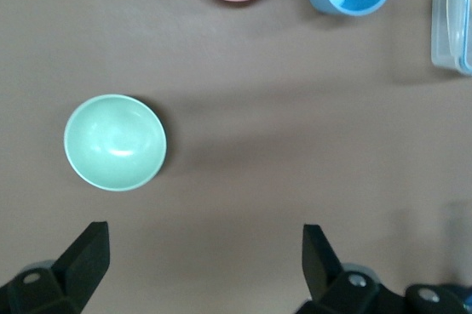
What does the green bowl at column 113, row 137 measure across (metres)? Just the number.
0.137

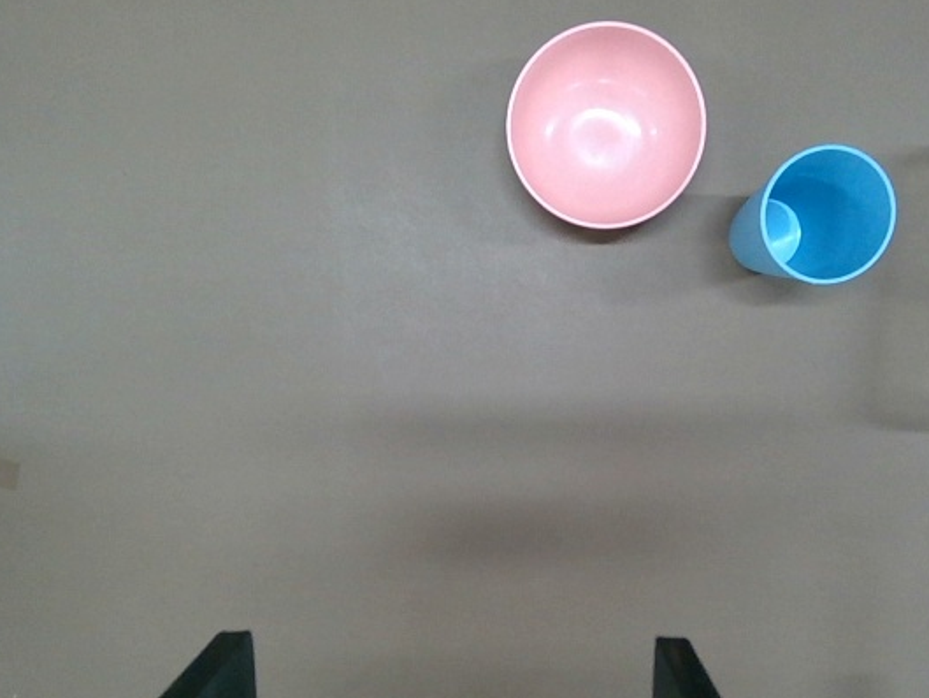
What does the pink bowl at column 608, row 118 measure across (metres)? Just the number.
0.135

